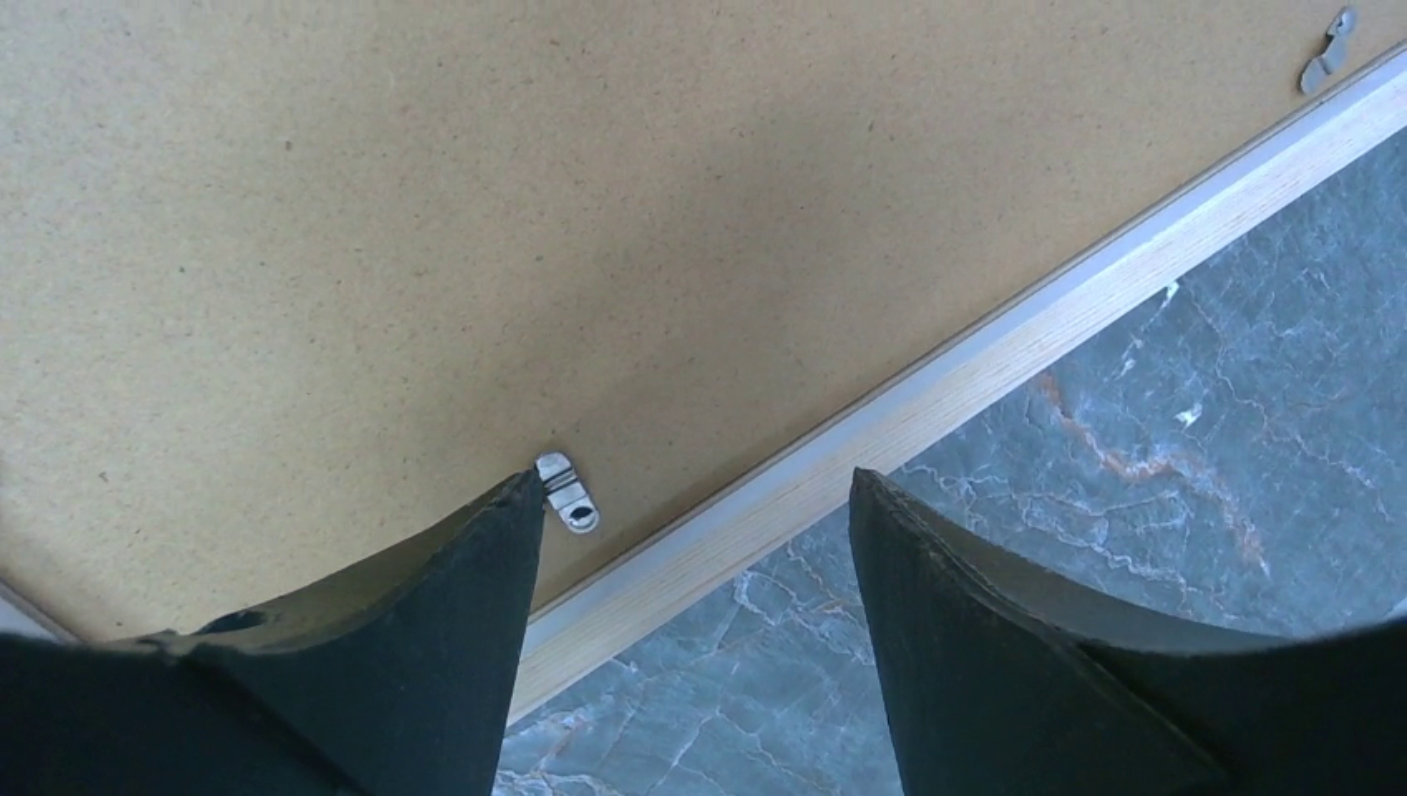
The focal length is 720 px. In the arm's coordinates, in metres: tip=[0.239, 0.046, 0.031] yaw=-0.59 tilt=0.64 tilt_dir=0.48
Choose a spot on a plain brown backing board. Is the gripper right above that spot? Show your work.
Plain brown backing board: at (422, 241)
Spot straight below the gripper: (671, 454)
Error right in the picture ≈ -0.048 m
Error up in the picture ≈ 0.050 m
Picture right, in the arm's axes = (cos(yaw), sin(yaw)) = (cos(-0.59), sin(-0.59)) = (0.831, -0.556)
Picture up, in the arm's axes = (-sin(yaw), cos(yaw)) = (0.556, 0.831)
Move = error right × picture right + error up × picture up = -0.048 × (0.831, -0.556) + 0.050 × (0.556, 0.831) = (-0.012, 0.068) m
New position = tip + move = (0.239, 0.046) + (-0.012, 0.068) = (0.227, 0.114) m
Distance to move = √((-0.012)² + 0.068²) = 0.069 m
Lined up (within 0.02 m)? 0.069 ≥ 0.02, so no
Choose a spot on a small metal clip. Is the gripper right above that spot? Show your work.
Small metal clip: at (569, 498)
Spot straight below the gripper: (671, 454)
Error right in the picture ≈ -0.024 m
Error up in the picture ≈ -0.007 m
Picture right, in the arm's axes = (cos(yaw), sin(yaw)) = (cos(-0.59), sin(-0.59)) = (0.831, -0.556)
Picture up, in the arm's axes = (-sin(yaw), cos(yaw)) = (0.556, 0.831)
Move = error right × picture right + error up × picture up = -0.024 × (0.831, -0.556) + (-0.007) × (0.556, 0.831) = (-0.024, 0.008) m
New position = tip + move = (0.239, 0.046) + (-0.024, 0.008) = (0.215, 0.054) m
Distance to move = √((-0.024)² + 0.008²) = 0.025 m
Lined up (within 0.02 m)? 0.025 ≥ 0.02, so no
